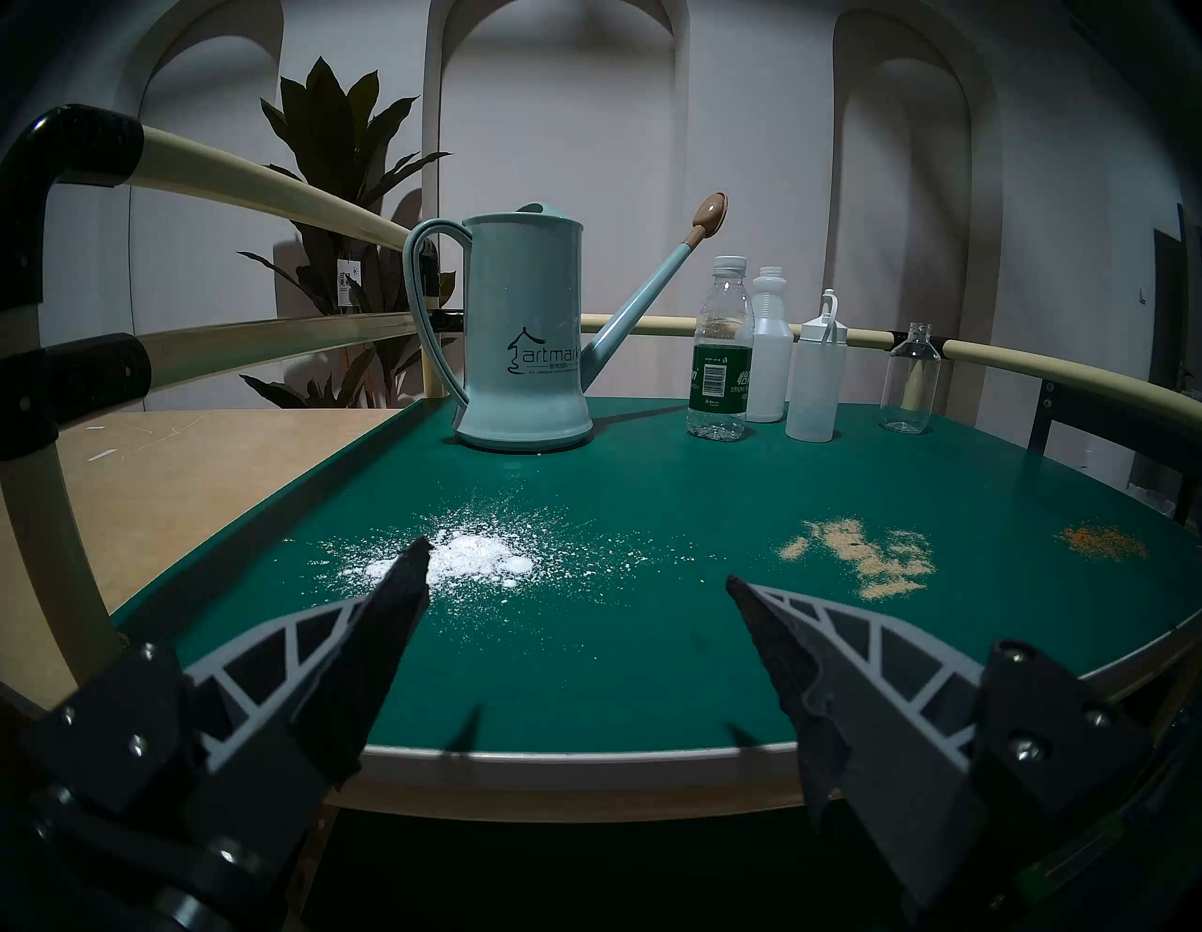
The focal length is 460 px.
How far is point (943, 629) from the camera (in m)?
0.188
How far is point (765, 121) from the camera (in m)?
1.298
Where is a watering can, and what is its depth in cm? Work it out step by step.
Location: (527, 367)
Endpoints: (563, 213), (575, 442)
Size in pixels = √((575 - 563)² + (442 - 213)²) = 229 px
Actual size ≈ 20.2 cm
Distance from the camera = focal length · actual size / size in pixels = 460 · 20.2 / 229 = 40.6 cm
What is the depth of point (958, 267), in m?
1.670
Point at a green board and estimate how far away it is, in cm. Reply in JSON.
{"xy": [615, 645], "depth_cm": 18.2}
